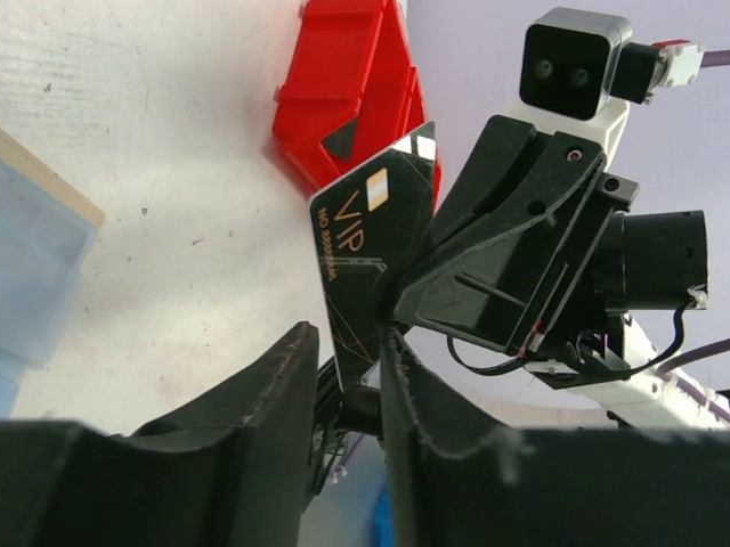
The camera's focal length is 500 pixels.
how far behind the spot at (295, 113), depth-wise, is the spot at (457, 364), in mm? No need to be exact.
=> 491 millimetres.
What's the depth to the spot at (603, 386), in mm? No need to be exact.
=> 355 millimetres.
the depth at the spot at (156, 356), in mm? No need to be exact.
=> 329 millimetres.
